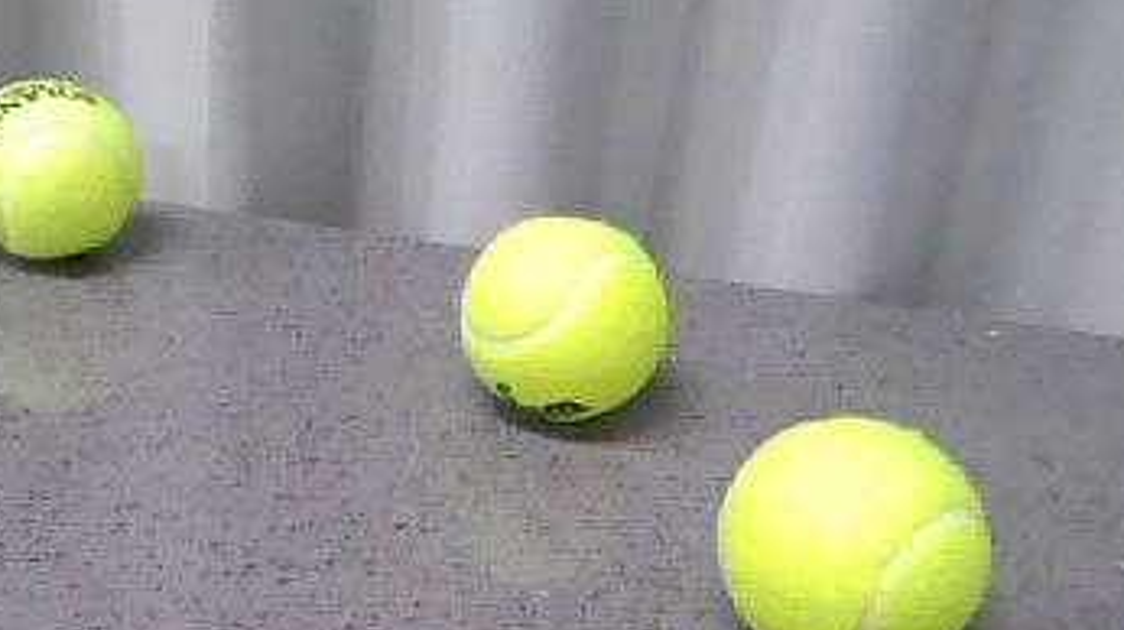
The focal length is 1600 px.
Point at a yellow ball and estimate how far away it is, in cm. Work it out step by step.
Position in the image: (852, 524)
Edge pixels: (719, 547), (989, 547)
Size in pixels = 989 - 719 = 270 px
Actual size ≈ 6.5 cm
Distance = focal length · actual size / size in pixels = 1600 · 6.5 / 270 = 38.5 cm
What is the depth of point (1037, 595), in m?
0.462
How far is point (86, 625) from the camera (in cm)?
41.7
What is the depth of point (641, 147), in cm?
65.7
